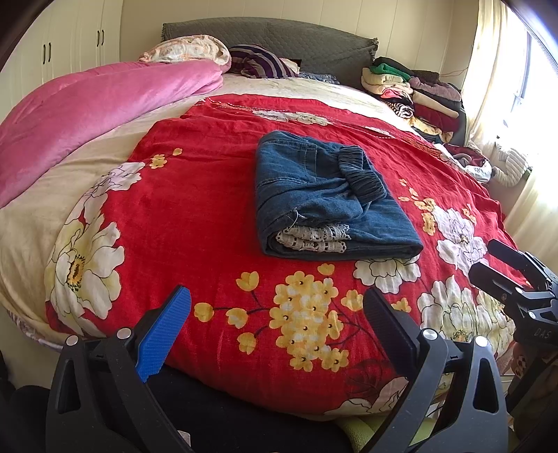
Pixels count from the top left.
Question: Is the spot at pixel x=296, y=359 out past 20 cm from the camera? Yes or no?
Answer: No

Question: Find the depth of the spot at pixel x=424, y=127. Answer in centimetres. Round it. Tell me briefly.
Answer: The spot at pixel x=424, y=127 is at a depth of 132 cm.

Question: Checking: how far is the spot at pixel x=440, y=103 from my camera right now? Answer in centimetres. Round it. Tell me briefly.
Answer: The spot at pixel x=440, y=103 is at a depth of 119 cm.

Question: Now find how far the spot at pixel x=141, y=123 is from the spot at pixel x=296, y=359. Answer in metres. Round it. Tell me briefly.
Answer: Going straight from the spot at pixel x=296, y=359 to the spot at pixel x=141, y=123 covers 0.62 m.

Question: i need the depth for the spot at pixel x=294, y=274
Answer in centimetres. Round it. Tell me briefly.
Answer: The spot at pixel x=294, y=274 appears at a camera distance of 19 cm.

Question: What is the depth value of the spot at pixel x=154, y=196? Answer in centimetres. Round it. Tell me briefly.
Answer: The distance from the camera to the spot at pixel x=154, y=196 is 22 cm.

